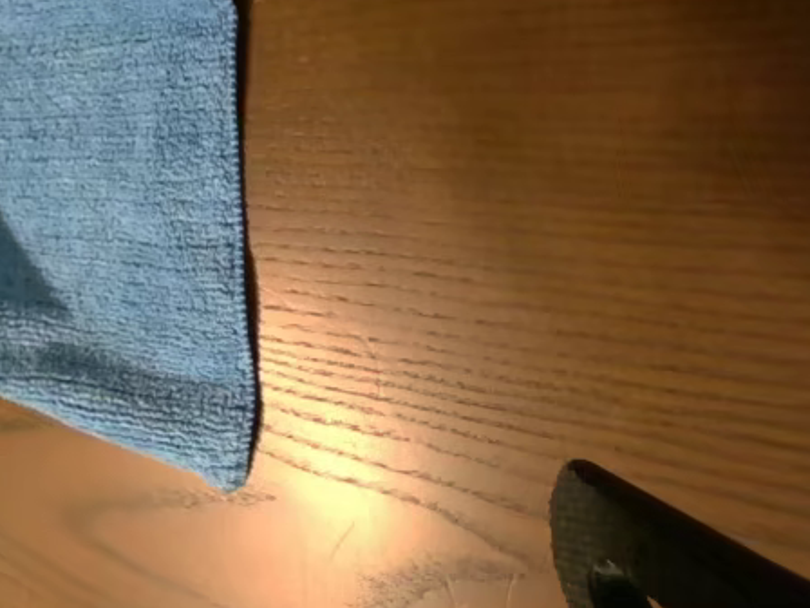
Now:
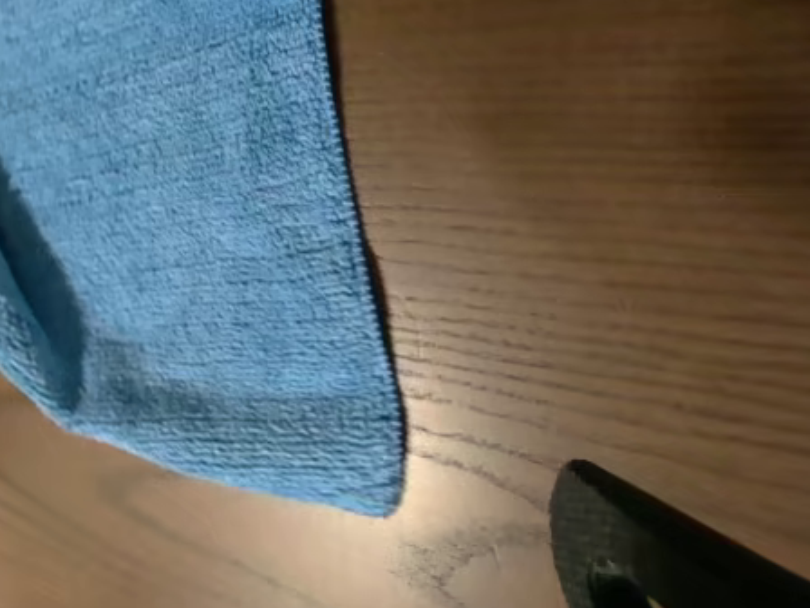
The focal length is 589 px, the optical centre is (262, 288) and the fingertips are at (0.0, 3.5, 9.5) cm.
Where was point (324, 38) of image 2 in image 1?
[235, 57]
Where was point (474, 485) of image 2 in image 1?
[428, 520]
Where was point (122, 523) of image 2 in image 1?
[84, 555]
